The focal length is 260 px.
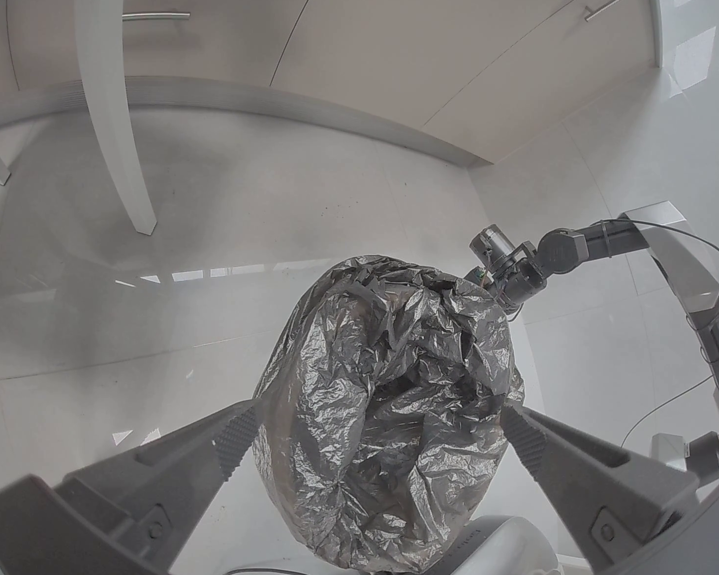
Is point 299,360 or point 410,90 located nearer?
point 299,360

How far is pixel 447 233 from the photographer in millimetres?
705

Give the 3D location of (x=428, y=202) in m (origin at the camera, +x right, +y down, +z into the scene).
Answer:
(0.200, -0.249, 0.702)

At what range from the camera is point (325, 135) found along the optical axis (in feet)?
1.851

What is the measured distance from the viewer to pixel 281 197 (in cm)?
45.8

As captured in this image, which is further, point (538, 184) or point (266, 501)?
point (538, 184)

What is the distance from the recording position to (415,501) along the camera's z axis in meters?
0.153

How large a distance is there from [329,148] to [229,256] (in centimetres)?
35.8

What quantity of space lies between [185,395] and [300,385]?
0.898 ft

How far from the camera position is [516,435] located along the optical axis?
7.6 centimetres

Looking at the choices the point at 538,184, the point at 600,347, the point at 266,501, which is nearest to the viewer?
the point at 266,501

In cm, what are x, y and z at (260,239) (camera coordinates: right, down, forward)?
(-16.9, -8.1, 41.6)

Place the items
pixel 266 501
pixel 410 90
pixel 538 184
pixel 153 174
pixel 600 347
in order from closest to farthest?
pixel 266 501
pixel 153 174
pixel 410 90
pixel 600 347
pixel 538 184

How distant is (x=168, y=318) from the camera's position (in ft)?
1.025

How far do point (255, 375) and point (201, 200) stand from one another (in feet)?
0.968

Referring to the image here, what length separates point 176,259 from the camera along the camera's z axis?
1.104 ft

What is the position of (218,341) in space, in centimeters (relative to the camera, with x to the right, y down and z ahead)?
(-20.4, 7.9, 34.1)

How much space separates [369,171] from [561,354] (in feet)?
2.742

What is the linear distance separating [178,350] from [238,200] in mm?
262

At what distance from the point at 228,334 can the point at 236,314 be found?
3.2 cm

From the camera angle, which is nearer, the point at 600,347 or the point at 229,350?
the point at 229,350

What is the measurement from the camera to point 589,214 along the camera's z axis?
585mm

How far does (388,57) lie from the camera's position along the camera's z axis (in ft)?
1.212
